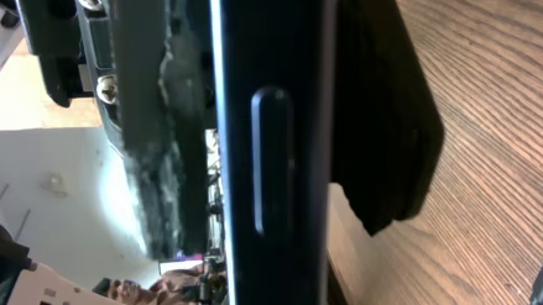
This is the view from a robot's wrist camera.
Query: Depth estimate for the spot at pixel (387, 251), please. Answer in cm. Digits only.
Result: 33.5
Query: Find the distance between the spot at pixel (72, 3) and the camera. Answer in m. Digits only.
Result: 0.118
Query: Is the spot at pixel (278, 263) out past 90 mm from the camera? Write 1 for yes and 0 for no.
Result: 0
